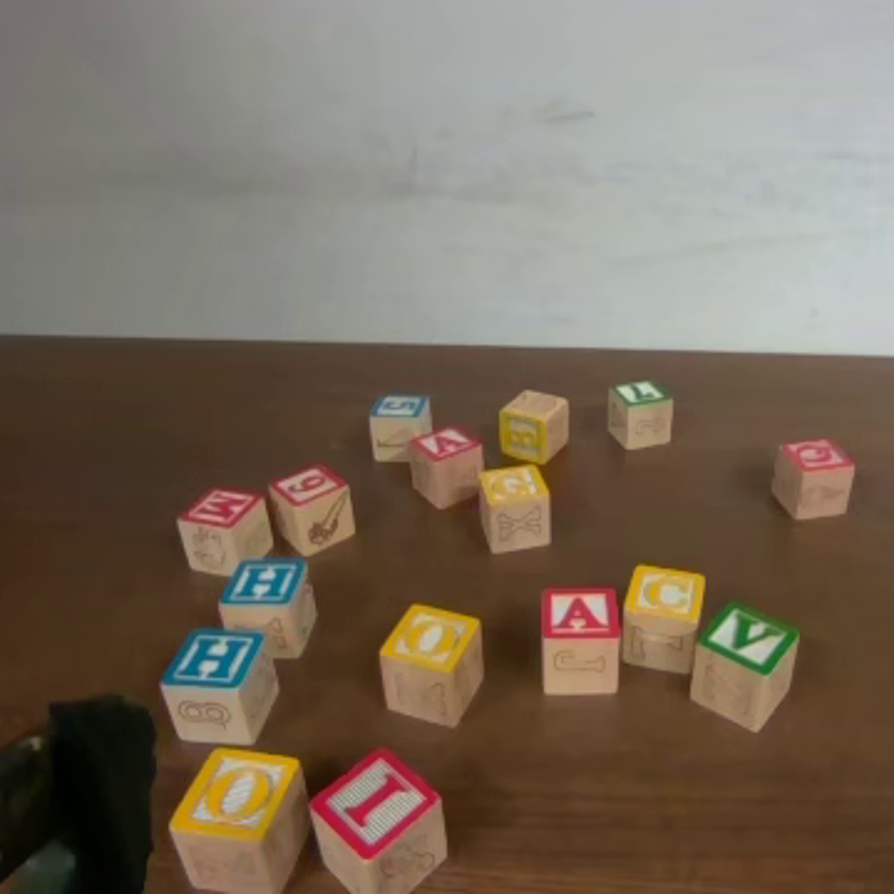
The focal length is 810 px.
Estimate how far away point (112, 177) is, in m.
0.595
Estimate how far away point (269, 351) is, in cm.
62.9
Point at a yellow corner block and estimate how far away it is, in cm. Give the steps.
Pixel: (234, 795)
Edges: (189, 787), (283, 801)
Apparent span = √((283 − 189)² + (801 − 787)²) = 95 px
Real span ≈ 3.1 cm
Depth = focal length × real span / apparent span = 810 × 3.1 / 95 = 26.4 cm
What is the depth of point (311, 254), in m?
0.609
